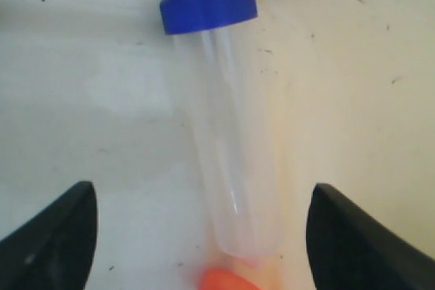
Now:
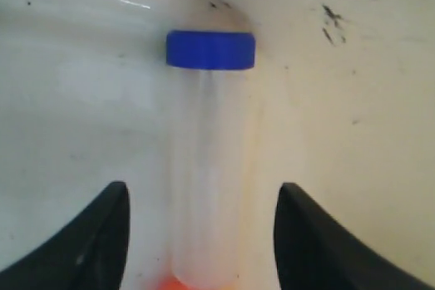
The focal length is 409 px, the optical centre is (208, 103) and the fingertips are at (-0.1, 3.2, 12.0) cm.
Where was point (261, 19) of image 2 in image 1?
out of view
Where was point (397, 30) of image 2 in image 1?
out of view
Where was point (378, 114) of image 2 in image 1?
[419, 69]
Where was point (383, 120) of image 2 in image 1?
[425, 75]
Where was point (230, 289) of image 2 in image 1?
[275, 270]
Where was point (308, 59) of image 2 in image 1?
[335, 22]
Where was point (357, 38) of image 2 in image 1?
out of view
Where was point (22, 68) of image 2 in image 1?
[41, 66]
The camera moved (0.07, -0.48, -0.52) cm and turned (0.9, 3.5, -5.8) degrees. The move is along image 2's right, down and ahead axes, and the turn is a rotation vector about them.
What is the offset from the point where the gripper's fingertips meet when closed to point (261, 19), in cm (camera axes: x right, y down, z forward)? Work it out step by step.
Match in image 1: out of view, so can't triangulate
Depth by eye: about 14.5 cm
Right of the camera = (x - centre x) * depth / focal length = (261 - 208) * 14.5 / 409 = 1.9 cm
Down from the camera = (y - centre y) * depth / focal length = (19 - 103) * 14.5 / 409 = -3.0 cm
Offset = (right, down, depth) - fingertips = (1.9, -3.0, 14.5) - (-0.1, 3.2, 12.0) = (2.0, -6.2, 2.5) cm
Is that point where the fingertips would close? no
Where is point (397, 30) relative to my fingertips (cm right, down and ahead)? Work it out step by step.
Match in image 1: out of view, so can't triangulate
Depth by eye: about 10.1 cm
Right of the camera = (x - centre x) * depth / focal length = (397 - 208) * 10.1 / 409 = 4.7 cm
Down from the camera = (y - centre y) * depth / focal length = (30 - 103) * 10.1 / 409 = -1.8 cm
Offset = (right, down, depth) - fingertips = (4.7, -1.8, 10.1) - (-0.1, 3.2, 12.0) = (4.8, -5.0, -1.9) cm
Is that point where the fingertips would close? no
